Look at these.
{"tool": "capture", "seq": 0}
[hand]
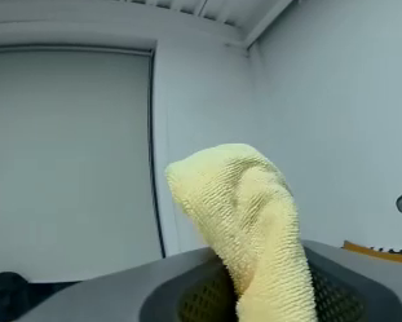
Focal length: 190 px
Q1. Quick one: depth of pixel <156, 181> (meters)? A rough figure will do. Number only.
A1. 1.7

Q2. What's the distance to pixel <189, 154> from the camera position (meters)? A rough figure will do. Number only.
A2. 1.7

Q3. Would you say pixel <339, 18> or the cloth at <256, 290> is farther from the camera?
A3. pixel <339, 18>

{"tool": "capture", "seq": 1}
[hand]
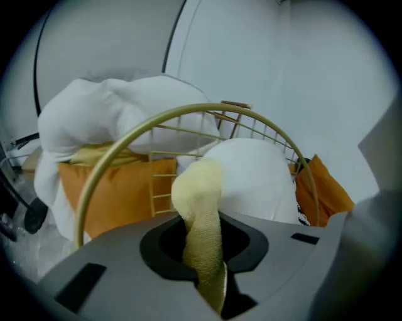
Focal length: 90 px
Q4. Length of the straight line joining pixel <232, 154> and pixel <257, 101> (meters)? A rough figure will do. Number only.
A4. 1.1

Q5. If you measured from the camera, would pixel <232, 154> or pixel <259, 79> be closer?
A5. pixel <232, 154>

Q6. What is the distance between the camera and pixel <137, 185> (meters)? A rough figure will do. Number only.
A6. 0.2

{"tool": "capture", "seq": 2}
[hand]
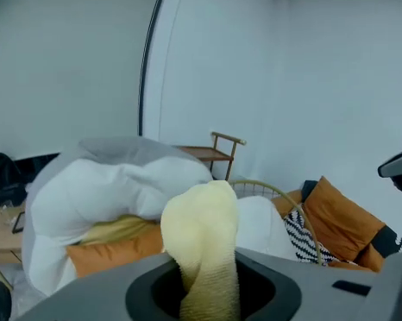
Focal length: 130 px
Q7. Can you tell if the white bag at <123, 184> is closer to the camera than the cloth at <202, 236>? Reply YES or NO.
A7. NO.

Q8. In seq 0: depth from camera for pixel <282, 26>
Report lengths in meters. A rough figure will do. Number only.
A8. 1.6

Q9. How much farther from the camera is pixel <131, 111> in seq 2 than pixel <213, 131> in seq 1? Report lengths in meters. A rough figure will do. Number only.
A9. 0.7

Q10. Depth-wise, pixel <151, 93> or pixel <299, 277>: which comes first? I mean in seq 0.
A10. pixel <299, 277>

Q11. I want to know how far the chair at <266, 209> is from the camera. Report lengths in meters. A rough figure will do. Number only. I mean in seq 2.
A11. 0.4

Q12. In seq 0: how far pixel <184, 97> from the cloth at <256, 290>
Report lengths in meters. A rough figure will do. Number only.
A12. 1.8

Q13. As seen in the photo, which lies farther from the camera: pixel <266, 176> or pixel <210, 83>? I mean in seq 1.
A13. pixel <210, 83>

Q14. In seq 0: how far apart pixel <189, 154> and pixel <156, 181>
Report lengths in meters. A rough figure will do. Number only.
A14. 0.4

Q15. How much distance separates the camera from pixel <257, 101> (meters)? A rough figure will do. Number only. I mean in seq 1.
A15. 0.9

